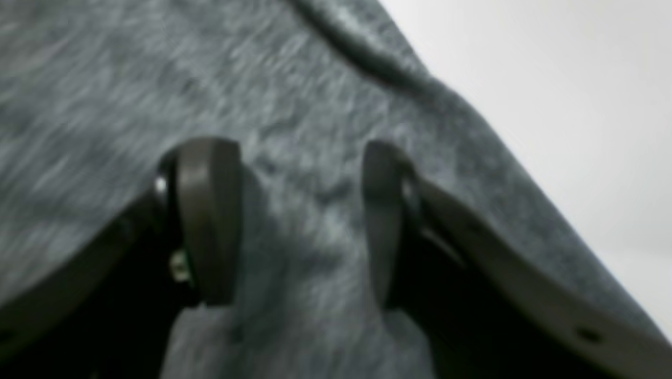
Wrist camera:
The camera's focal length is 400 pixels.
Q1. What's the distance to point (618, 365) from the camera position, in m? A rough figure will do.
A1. I'd say 0.05 m.

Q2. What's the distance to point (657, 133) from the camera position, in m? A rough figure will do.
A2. I'd say 0.15 m.

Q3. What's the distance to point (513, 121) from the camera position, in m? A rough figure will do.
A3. I'd say 0.15 m.

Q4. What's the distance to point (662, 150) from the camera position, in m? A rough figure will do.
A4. I'd say 0.15 m.

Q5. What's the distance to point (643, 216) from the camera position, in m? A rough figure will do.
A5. I'd say 0.14 m.

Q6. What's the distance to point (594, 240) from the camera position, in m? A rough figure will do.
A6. I'd say 0.14 m.

